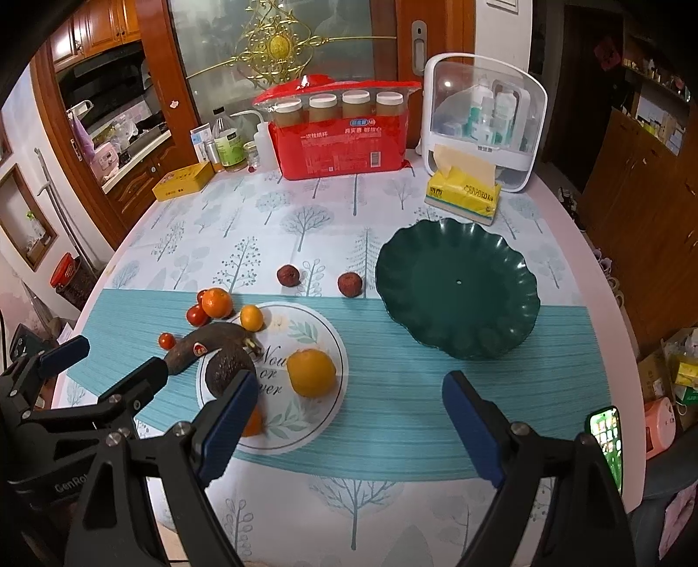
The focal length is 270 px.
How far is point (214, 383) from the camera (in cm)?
25.1
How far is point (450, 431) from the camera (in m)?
0.250
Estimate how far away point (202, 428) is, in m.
0.075
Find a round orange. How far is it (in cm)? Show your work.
Position in the image: (312, 372)
Endpoints: (306, 349), (319, 397)
Span in the image = √((319 - 306)² + (397 - 349)²) = 50 px
True span ≈ 5.2 cm
Depth = focal length · true span / span in the image = 270 · 5.2 / 50 = 28.1 cm
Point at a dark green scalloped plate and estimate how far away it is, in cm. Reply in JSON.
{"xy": [458, 314], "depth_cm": 32.5}
